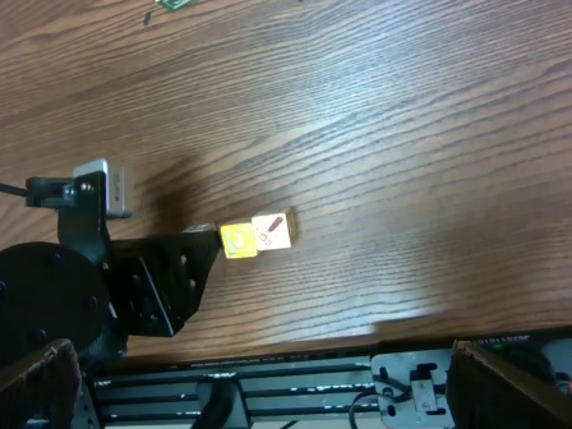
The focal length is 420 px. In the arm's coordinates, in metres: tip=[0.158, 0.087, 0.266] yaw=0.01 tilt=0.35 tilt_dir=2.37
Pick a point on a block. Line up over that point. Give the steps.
Block: pixel (236, 231)
Where the gripper would land: (343, 194)
Gap right in the image ≈ -0.088 m
Gap up in the image ≈ -0.032 m
Image right, in the arm's axes = (cos(yaw), sin(yaw)) = (cos(0.01), sin(0.01)) = (1.000, 0.010)
Image up, in the arm's axes = (-sin(yaw), cos(yaw)) = (-0.010, 1.000)
Move = gap right × image right + gap up × image up = -0.088 × (1.000, 0.010) + (-0.032) × (-0.010, 1.000) = (-0.088, -0.033) m
New position = tip + move = (0.158, 0.087) + (-0.088, -0.033) = (0.070, 0.054) m
Distance to move = √((-0.088)² + (-0.033)²) = 0.094 m
Lined up before moving (within 0.02 m)? 0.094 ≥ 0.02, so no
